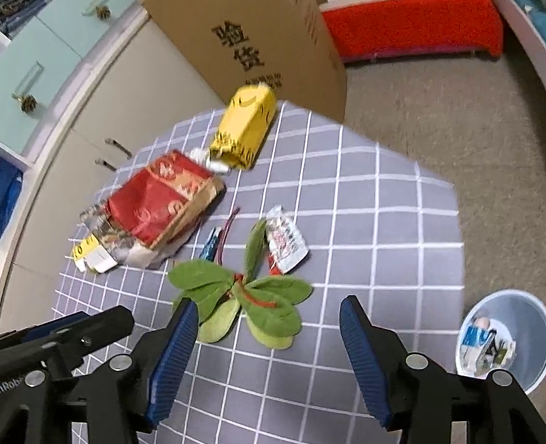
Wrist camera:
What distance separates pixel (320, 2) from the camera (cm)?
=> 104.1 cm
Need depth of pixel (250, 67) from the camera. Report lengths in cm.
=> 101.4 cm
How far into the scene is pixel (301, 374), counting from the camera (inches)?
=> 8.8 in
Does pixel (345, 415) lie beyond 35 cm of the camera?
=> no
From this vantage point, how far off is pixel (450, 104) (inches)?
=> 40.7 in
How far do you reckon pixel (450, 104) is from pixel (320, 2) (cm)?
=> 68.1 cm
